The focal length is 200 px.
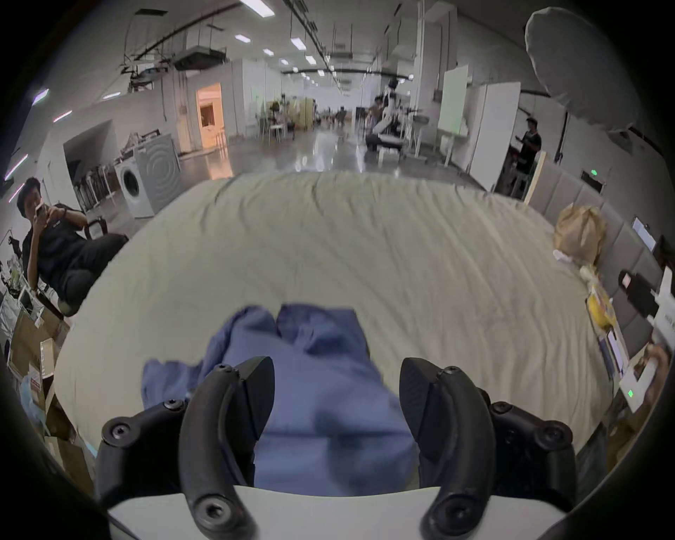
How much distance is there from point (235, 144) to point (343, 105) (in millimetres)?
3516

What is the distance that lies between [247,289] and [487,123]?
369.7cm

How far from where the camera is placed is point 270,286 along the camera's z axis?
1.146 ft

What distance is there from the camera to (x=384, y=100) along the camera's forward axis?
2.751 metres

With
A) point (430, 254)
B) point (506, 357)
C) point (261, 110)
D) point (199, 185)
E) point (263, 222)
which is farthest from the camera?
point (261, 110)

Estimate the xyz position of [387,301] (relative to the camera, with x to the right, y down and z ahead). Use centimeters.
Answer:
(8.6, 5.3, 33.3)

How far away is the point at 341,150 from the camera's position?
3548 millimetres

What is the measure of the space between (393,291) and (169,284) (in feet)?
1.538

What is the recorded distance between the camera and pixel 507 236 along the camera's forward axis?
0.533 meters

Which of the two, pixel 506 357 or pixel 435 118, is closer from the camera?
pixel 506 357

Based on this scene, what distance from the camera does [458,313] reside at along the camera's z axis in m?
0.316

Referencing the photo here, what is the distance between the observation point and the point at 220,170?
9.510 feet

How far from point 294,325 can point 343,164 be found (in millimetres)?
3005

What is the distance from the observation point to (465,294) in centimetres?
34.9

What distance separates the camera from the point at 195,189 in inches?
29.83

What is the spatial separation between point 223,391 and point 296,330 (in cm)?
21.0

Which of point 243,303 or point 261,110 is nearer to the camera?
point 243,303

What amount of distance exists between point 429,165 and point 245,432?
3991 mm

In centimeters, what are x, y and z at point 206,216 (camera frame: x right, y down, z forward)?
(-42.5, -17.8, 54.7)

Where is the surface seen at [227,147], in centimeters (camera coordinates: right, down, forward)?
(-312.4, -350.7, 444.5)

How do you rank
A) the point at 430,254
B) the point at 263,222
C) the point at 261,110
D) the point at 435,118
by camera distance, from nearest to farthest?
the point at 430,254 < the point at 263,222 < the point at 435,118 < the point at 261,110

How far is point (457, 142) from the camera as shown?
2.984 m

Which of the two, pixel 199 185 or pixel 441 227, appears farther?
pixel 199 185
